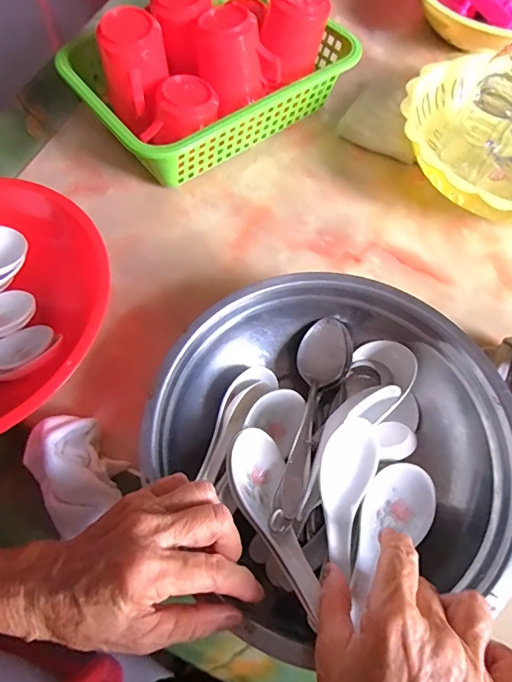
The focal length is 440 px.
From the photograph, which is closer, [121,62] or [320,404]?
[320,404]

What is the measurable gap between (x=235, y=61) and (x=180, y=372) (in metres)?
0.341

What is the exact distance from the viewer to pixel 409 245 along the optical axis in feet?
1.551

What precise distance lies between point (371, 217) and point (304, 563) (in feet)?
1.160

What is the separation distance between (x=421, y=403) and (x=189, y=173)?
0.334 meters

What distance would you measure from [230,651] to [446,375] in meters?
0.260

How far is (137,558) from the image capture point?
0.227 metres

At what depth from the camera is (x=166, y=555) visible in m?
0.236

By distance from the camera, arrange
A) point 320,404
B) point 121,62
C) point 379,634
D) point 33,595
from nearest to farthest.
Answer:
1. point 379,634
2. point 33,595
3. point 320,404
4. point 121,62

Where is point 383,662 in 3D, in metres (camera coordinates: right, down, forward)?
(0.057, 0.144, 0.209)

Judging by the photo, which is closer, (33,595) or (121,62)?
(33,595)

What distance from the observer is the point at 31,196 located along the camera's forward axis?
0.403m

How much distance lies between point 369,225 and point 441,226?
0.257 ft

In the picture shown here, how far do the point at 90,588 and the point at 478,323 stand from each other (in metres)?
0.387

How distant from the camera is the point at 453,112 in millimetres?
536

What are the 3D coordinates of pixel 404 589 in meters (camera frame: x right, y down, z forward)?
(0.073, 0.123, 0.229)

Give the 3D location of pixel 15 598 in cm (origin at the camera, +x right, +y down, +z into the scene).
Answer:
(-13.2, 14.0, 24.2)

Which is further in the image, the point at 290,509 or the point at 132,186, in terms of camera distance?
the point at 132,186

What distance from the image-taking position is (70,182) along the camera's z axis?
49.2 centimetres

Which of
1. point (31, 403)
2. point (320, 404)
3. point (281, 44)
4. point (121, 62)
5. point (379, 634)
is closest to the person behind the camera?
point (379, 634)

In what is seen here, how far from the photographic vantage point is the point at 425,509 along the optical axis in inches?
12.97

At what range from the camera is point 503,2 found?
54.4cm

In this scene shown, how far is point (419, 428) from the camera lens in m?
0.381
